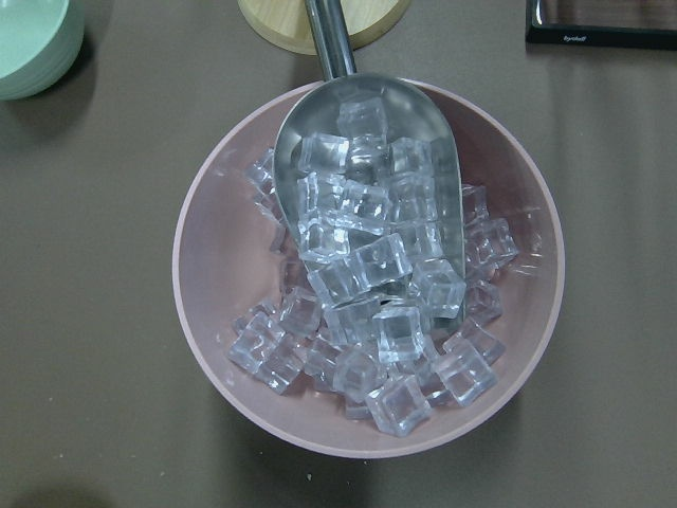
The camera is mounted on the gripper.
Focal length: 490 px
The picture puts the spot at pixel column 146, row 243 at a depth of 36.3 cm.
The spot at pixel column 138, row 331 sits 34.9 cm from the camera.
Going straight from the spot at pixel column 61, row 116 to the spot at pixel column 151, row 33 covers 10.0 cm.
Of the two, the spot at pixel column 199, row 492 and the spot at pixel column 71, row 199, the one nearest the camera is the spot at pixel column 199, row 492.
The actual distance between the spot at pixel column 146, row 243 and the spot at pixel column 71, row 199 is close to 7.3 cm.
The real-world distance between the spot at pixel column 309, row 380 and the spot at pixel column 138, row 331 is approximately 14.2 cm.
